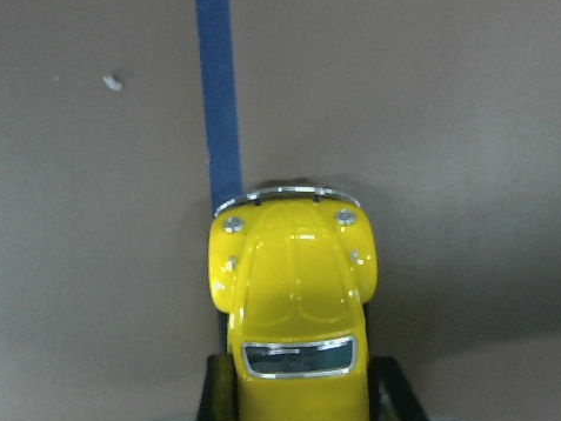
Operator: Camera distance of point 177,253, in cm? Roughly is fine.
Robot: 17 cm
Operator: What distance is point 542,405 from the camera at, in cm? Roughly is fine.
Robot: 19 cm
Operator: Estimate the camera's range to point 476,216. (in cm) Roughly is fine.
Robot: 17 cm
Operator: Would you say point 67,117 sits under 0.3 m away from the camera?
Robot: yes
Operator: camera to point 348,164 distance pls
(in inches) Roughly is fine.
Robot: 7 in
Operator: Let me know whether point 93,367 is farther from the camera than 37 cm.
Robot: no
